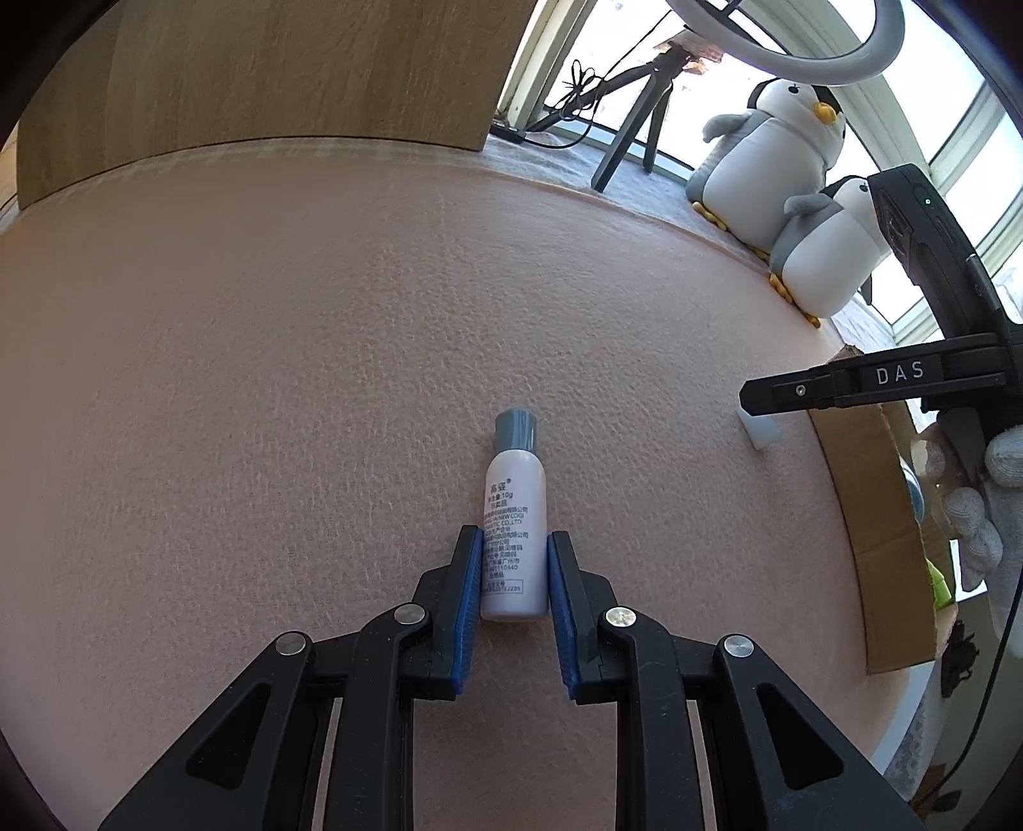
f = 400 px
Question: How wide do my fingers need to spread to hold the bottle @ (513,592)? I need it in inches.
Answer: About 0.8 in, judging by the image.

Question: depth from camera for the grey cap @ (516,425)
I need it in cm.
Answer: Somewhere near 14.3 cm.

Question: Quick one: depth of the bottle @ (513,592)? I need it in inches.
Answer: Maybe 4.2 in.

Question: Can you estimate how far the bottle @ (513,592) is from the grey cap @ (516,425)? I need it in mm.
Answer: Around 61 mm.

